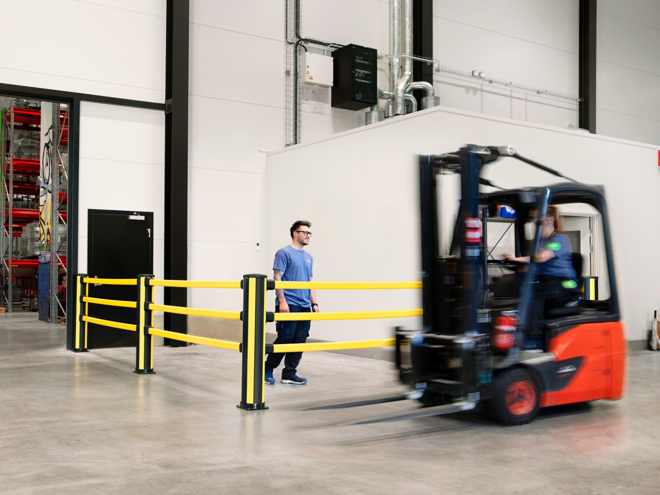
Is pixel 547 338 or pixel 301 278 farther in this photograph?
pixel 301 278

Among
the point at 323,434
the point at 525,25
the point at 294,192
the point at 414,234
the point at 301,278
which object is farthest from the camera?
the point at 525,25

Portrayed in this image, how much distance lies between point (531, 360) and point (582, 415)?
36.1 inches

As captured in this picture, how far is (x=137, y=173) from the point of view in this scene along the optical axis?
1088cm

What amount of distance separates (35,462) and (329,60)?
393 inches

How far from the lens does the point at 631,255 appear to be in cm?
1120

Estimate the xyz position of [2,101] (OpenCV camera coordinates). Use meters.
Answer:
(-10.20, -4.54, 20.90)

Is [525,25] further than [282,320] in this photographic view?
Yes

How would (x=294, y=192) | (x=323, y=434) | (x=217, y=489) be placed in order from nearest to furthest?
(x=217, y=489) → (x=323, y=434) → (x=294, y=192)

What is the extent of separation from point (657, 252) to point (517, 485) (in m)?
9.22

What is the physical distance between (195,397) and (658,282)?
8.82m

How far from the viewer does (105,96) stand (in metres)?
10.6

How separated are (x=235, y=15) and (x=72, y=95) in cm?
331

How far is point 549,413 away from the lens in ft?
19.2

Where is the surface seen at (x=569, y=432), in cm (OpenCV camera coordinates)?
(186, 143, 517)

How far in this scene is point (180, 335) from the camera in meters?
6.72

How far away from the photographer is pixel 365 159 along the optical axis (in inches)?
395

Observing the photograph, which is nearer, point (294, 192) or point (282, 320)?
point (282, 320)

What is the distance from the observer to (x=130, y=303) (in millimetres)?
8150

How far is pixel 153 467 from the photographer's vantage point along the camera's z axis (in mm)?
4117

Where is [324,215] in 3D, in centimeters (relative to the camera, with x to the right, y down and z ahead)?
(-10, -52, 1092)

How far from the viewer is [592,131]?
15813 millimetres

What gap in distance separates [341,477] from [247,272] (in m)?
8.08
